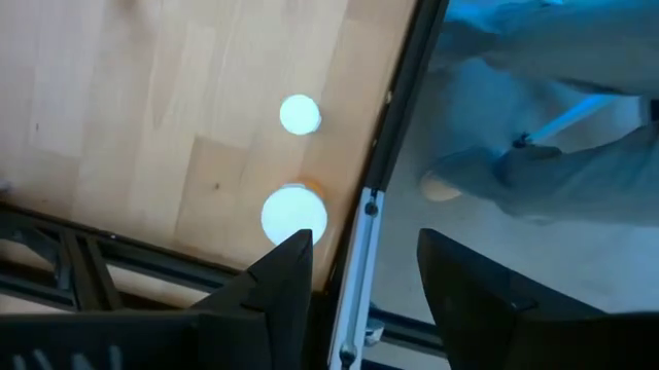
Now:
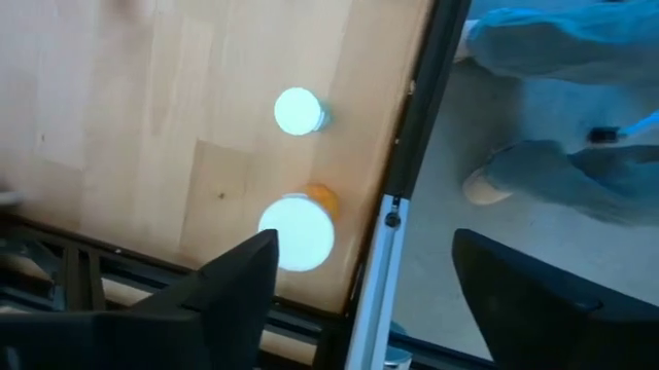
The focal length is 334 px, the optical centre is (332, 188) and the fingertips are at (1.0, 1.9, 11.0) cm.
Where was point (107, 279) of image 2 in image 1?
[108, 263]
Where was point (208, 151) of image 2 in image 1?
[206, 146]
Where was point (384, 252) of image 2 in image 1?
[364, 237]
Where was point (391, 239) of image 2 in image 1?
[370, 226]
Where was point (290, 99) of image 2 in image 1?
[294, 103]
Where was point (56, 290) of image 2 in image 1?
[61, 275]
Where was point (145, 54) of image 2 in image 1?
[149, 53]
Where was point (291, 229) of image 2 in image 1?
[289, 217]
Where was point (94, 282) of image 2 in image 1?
[99, 267]
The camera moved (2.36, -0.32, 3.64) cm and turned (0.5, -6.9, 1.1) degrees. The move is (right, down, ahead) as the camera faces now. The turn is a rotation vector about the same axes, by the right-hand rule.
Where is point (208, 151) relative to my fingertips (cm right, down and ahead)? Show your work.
In image 1: (206, 146)
Lens distortion: small
Corrected for the turn = (206, 146) rotated by (-0.5, 6.9, -1.1) degrees = (250, 152)
Disparity in x = 250 − 208 = 42 px
Pixels from centre = 250 − 332 = -82 px
Depth = (focal length × move right − pixels from centre × move ahead) / disparity = (334 × 2.36 − (-82) × 3.64) / 42 = (788.24 − (-298.48)) / 42 = 1086.72 / 42 = 25.9 cm
Right of the camera = (x − centre x) × depth / focal length = (208 − 332) × 25.9 / 334 = -9.6 cm
Down from the camera = (y − centre y) × depth / focal length = (151 − 188) × 25.9 / 334 = -2.9 cm
From the fingertips = (right, down, depth) − fingertips = (-9.6, -2.9, 25.9) − (1.0, 1.9, 11.0) = (-10.6, -4.8, 14.9) cm
Is that point where the fingertips would close? no
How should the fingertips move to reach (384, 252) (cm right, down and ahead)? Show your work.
In image 1: (364, 237)
Lens distortion: small
Corrected for the turn = (364, 237) rotated by (-0.5, 6.9, -1.1) degrees = (406, 240)
Disparity in x = 406 − 384 = 22 px
Pixels from centre = 406 − 332 = 74 px
Depth = (focal length × move right − pixels from centre × move ahead) / disparity = (334 × 2.36 − 74 × 3.64) / 22 = (788.24 − 269.36) / 22 = 518.88 / 22 = 23.6 cm
Right of the camera = (x − centre x) × depth / focal length = (384 − 332) × 23.6 / 334 = 3.7 cm
Down from the camera = (y − centre y) × depth / focal length = (252 − 188) × 23.6 / 334 = 4.5 cm
From the fingertips = (right, down, depth) − fingertips = (3.7, 4.5, 23.6) − (1.0, 1.9, 11.0) = (2.7, 2.6, 12.6) cm
Is that point where the fingertips would close? no
